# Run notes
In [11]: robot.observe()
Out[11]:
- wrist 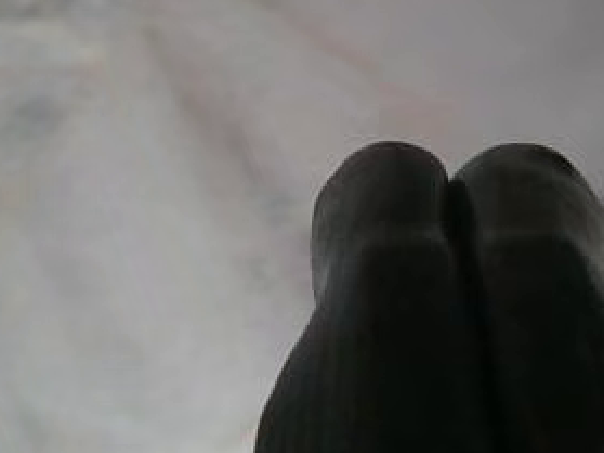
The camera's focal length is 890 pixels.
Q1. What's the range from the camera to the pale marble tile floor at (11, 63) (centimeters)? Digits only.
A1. 68

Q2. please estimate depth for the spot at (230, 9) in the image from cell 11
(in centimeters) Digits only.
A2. 63

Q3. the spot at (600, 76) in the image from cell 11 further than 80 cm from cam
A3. No

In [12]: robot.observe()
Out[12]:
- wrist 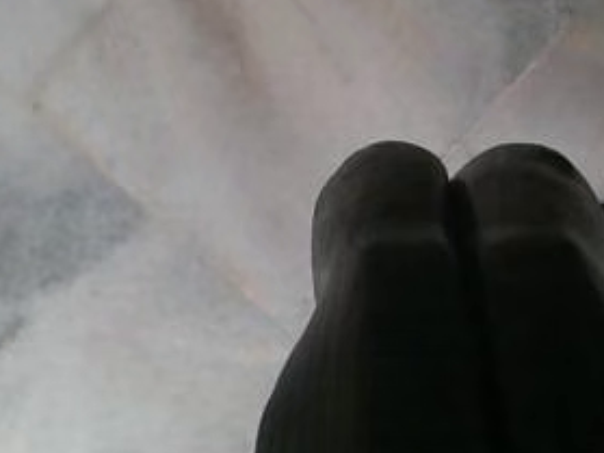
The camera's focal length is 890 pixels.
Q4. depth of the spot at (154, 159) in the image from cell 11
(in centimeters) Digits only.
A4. 66

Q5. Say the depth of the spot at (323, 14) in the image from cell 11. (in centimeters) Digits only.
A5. 61

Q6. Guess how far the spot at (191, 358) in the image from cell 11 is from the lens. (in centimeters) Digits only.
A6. 66

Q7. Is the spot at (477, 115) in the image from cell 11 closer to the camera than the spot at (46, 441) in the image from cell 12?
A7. Yes

